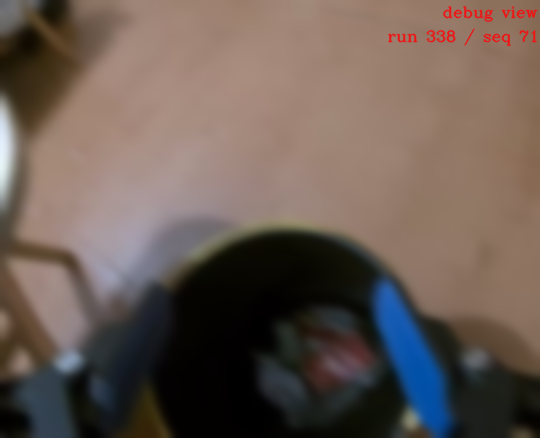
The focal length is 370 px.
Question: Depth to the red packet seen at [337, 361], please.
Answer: 0.467m

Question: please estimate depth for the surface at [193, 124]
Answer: 0.784m

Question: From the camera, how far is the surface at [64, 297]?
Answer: 0.699m

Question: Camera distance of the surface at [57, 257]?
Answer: 0.701m

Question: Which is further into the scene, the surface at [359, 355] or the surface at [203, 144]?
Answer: The surface at [203, 144]

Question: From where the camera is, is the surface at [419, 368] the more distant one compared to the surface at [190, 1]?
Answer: Nope

